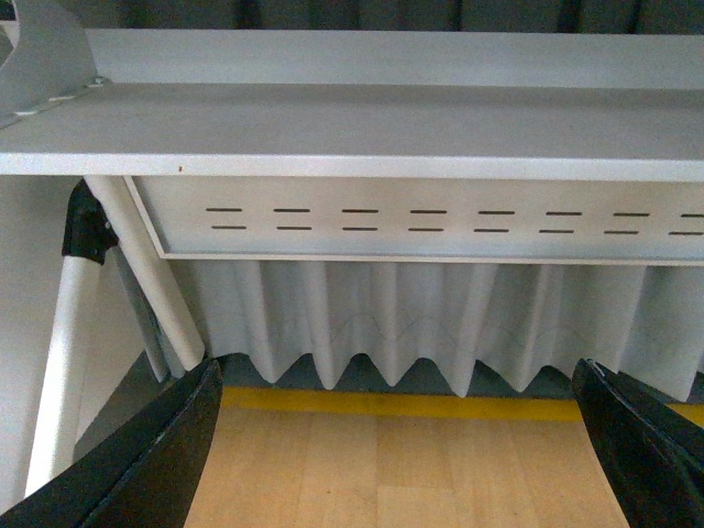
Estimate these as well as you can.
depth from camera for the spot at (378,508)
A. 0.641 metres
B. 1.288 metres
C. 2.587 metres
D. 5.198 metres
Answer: A
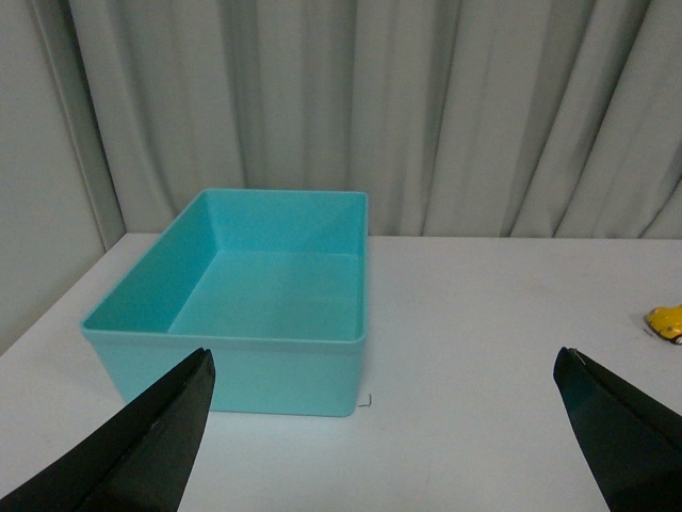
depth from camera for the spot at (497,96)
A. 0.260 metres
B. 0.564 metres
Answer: B
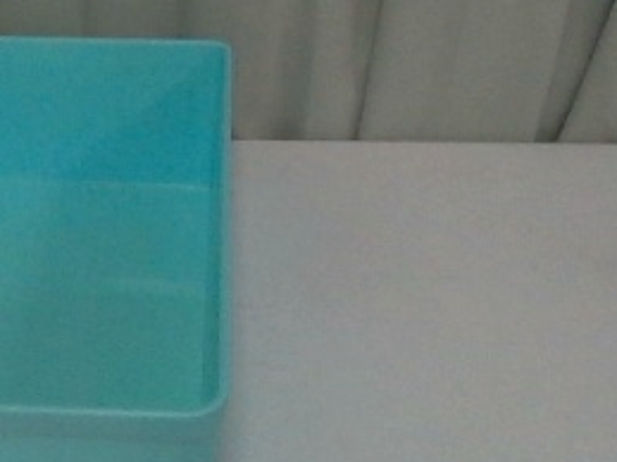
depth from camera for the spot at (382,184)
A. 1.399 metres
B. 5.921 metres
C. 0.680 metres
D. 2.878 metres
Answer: C
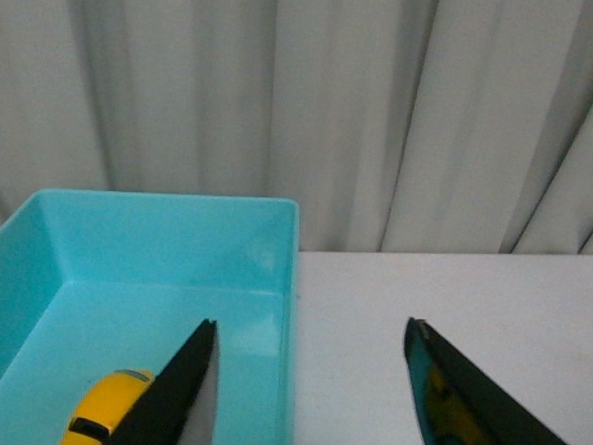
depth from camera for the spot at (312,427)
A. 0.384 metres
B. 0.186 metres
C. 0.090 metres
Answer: A
